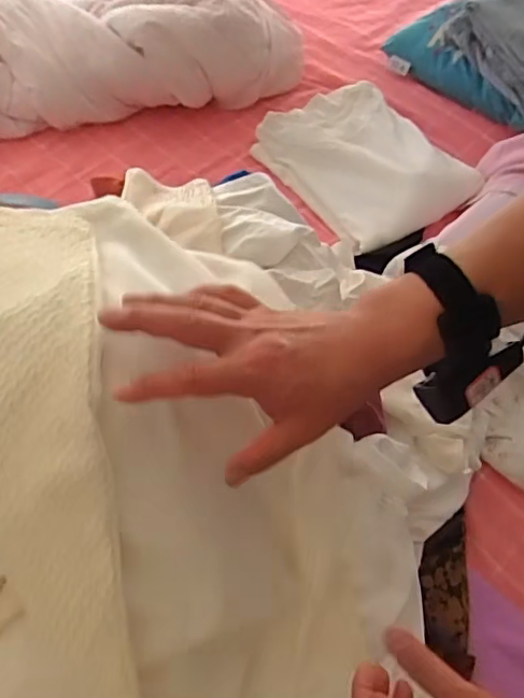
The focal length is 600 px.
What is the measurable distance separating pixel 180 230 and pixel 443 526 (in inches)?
17.81

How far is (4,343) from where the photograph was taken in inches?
14.68

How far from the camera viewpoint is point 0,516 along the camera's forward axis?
0.351 meters

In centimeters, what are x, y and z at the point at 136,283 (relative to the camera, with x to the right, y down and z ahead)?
(-9.7, -4.8, 46.1)

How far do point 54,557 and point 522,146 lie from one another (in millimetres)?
918

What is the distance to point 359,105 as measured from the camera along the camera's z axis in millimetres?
1120

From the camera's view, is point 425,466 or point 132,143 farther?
point 132,143

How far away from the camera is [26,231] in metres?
0.469

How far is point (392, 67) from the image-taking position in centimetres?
120.9

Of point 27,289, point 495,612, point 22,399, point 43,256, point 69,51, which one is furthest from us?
point 69,51

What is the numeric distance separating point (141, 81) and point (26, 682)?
1007 millimetres

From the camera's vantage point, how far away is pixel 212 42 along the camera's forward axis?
105.8 centimetres

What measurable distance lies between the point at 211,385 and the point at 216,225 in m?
0.373

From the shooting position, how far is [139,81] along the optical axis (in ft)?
3.618

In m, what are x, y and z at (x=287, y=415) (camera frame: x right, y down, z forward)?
(0.015, 0.042, 0.368)

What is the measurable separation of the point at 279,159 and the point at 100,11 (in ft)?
1.394

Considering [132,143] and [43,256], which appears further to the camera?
[132,143]

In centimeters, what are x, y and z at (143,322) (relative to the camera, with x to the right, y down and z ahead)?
(-7.2, -1.5, 36.4)

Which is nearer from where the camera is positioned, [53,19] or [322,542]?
[322,542]

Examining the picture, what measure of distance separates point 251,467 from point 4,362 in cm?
16.6

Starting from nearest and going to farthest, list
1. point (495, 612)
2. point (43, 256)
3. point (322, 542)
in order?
point (43, 256), point (322, 542), point (495, 612)

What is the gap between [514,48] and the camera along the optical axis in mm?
1046

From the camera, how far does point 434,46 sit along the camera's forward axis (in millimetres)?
1149
